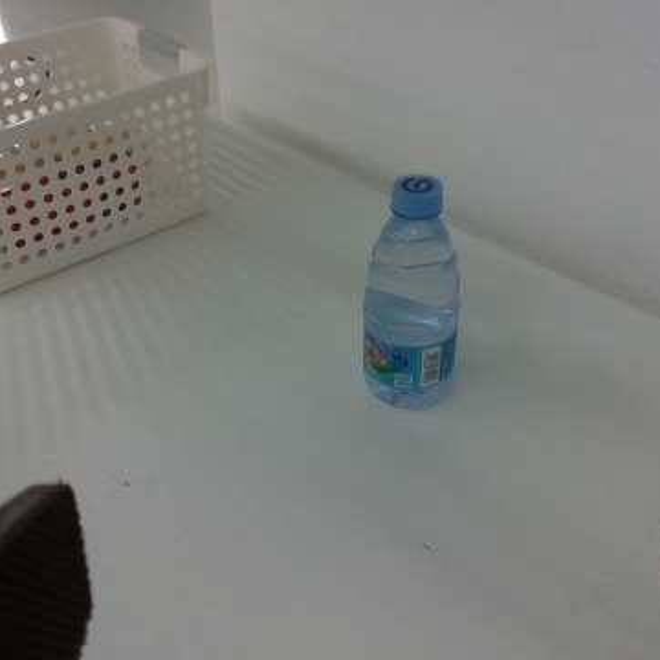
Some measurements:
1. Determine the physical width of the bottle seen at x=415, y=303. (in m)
Roughly 0.061 m.
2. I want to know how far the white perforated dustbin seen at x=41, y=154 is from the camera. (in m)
Roughly 0.661 m.
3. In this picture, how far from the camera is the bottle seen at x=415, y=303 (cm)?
Roughly 53.0 cm.
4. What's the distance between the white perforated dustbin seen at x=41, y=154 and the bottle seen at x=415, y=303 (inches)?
Roughly 13.3 in.
